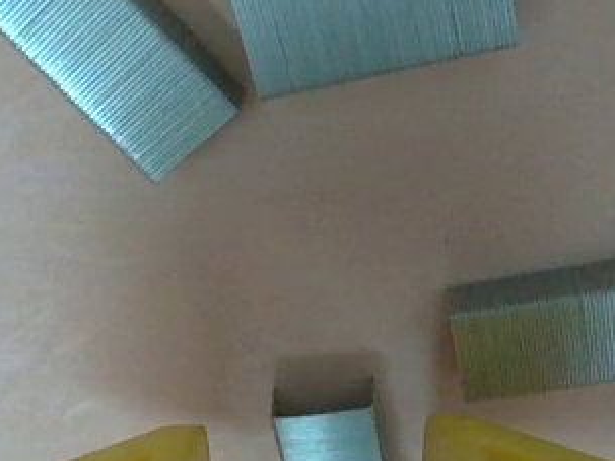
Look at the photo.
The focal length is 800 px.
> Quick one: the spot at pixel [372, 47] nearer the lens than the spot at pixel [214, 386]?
Yes.
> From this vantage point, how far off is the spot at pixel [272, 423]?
Approximately 10.0 cm.
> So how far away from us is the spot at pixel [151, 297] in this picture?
Approximately 9.6 cm.
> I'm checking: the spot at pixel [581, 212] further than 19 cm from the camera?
No.
